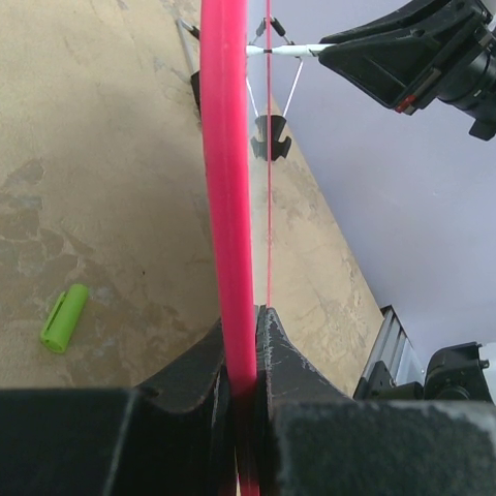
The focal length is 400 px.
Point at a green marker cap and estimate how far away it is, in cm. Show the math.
Location: (64, 315)
Edges: (50, 349), (77, 284)
Size in pixels = √((77 − 50)² + (349 − 284)²) = 70 px
Actual size ≈ 4.2 cm
Depth = focal length × actual size / size in pixels = 400 × 4.2 / 70 = 24.0 cm
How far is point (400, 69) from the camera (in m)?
0.34
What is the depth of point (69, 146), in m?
0.29
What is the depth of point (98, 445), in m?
0.04
